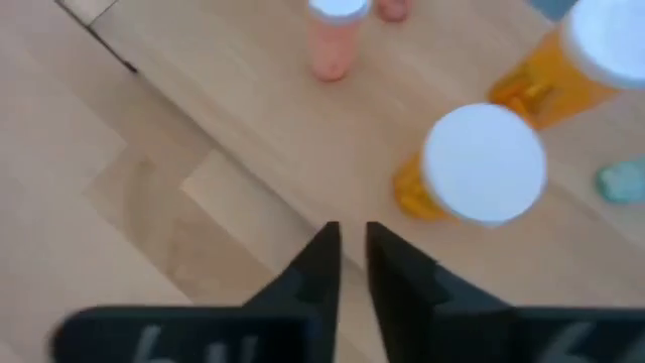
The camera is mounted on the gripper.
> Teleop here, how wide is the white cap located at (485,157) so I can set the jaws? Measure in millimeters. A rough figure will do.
44
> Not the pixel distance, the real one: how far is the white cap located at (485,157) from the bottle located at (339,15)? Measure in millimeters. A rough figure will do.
81
